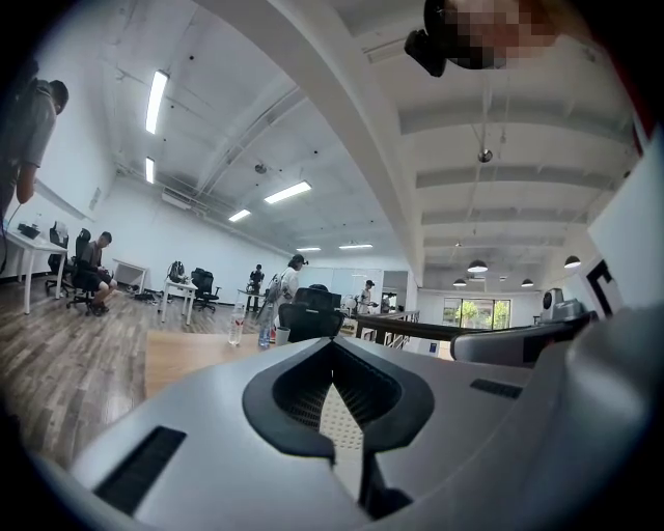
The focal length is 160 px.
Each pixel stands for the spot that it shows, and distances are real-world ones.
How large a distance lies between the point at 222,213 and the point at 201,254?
5.060 feet

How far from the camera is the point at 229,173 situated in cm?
326.4

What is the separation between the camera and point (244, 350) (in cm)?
68.4

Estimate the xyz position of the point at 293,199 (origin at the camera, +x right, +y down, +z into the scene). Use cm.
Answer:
(-110.8, -181.5, 429.5)

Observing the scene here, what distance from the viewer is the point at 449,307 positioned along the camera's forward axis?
5.523 metres

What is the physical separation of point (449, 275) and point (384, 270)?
326.2 centimetres

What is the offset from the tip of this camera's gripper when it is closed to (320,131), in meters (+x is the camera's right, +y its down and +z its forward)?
(-0.197, -2.243, 2.057)

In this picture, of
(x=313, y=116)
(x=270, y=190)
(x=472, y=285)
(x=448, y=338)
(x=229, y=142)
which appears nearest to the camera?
(x=448, y=338)

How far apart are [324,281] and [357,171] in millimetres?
4144

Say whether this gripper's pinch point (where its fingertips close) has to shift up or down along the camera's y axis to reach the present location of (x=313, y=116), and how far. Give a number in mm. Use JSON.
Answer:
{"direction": "up", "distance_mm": 2310}

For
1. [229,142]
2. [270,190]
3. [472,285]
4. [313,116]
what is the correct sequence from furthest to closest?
[472,285]
[270,190]
[229,142]
[313,116]

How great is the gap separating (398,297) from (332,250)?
3055 millimetres

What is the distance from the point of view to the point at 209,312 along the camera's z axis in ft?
11.762

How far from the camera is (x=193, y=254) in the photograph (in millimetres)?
4104

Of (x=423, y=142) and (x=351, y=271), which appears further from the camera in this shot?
(x=351, y=271)

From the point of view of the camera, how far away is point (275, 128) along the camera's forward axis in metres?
2.111

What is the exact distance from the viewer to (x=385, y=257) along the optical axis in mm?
5504

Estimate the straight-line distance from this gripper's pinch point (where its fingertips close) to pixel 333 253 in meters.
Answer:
6.117

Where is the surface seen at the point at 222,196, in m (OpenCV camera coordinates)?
(-3.510, -2.126, 4.259)

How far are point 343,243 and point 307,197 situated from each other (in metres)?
2.605

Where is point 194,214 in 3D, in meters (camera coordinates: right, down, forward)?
(-4.471, -1.576, 4.055)

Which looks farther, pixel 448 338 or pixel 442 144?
pixel 442 144

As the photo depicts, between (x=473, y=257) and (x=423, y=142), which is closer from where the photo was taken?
(x=423, y=142)

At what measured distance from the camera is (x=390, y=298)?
5022 millimetres

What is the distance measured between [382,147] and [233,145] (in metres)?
2.848

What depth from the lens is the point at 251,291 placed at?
15.418 feet

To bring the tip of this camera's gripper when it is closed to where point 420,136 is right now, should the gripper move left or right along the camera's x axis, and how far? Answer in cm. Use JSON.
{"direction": "right", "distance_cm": 145.8}
